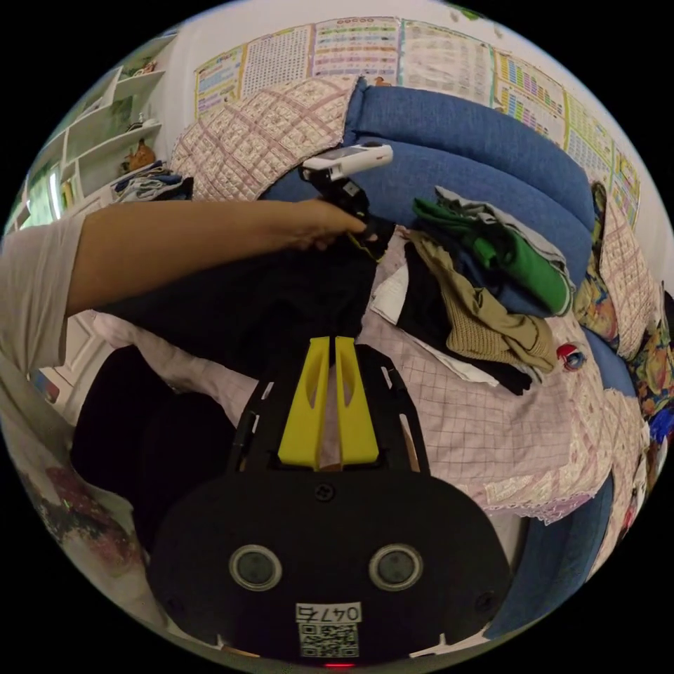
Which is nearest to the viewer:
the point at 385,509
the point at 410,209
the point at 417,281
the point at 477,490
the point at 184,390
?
the point at 385,509

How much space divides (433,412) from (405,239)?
25.50 inches

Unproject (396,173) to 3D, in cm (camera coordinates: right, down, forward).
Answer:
(21.4, -64.1, 55.8)

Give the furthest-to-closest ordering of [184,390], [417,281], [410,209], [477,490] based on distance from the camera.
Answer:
[410,209] > [417,281] > [184,390] > [477,490]

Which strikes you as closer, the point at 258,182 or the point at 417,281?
the point at 417,281

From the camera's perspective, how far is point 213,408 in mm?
282

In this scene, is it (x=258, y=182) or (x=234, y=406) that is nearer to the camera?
(x=234, y=406)

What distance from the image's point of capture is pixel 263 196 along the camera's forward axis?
735 mm

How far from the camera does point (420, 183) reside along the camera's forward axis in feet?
1.79

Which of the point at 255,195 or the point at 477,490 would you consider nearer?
the point at 477,490

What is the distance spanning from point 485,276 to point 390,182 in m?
0.58

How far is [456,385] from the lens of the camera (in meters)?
0.31

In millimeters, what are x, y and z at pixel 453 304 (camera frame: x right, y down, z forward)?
(200, -70, 306)

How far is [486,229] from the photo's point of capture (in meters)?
0.25

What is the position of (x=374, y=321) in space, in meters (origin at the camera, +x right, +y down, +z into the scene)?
(0.071, -0.048, 0.393)

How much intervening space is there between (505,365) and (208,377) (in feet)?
1.88

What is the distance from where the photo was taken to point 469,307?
268mm

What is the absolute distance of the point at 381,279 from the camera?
48.5cm

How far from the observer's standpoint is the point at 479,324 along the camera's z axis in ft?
0.90

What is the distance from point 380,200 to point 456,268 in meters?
0.52

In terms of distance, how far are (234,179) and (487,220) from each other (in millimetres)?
1076

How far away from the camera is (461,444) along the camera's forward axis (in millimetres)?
257

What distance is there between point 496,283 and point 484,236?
89 millimetres
